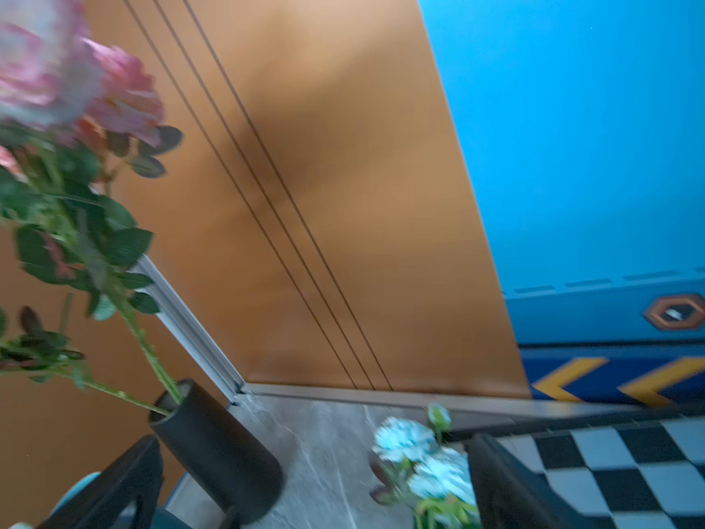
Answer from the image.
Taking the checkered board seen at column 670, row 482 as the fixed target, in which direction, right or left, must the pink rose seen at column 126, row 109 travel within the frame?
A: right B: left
A: right
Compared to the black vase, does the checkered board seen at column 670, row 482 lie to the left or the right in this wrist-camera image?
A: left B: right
B: right
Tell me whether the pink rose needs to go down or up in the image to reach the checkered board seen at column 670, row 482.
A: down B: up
A: down
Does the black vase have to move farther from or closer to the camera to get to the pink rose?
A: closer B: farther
A: closer
